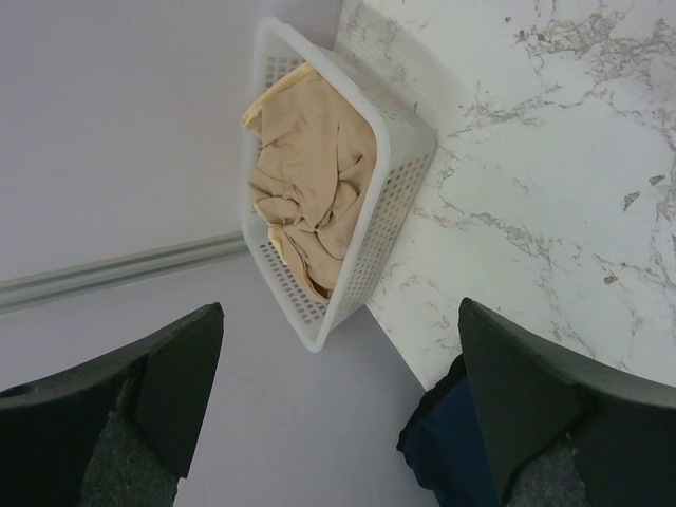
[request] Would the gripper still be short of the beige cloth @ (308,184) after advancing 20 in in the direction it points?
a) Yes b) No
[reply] b
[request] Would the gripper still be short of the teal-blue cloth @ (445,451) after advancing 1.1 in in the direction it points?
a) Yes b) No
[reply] a
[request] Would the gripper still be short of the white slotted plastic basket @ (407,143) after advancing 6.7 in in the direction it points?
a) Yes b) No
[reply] a
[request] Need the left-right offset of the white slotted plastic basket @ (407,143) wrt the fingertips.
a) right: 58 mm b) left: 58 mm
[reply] a
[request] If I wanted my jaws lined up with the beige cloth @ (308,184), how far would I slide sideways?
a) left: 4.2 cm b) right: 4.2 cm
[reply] a
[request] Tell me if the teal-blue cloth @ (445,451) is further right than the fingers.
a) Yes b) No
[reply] a
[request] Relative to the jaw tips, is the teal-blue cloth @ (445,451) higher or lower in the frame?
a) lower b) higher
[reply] a
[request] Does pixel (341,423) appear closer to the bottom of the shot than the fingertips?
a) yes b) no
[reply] a
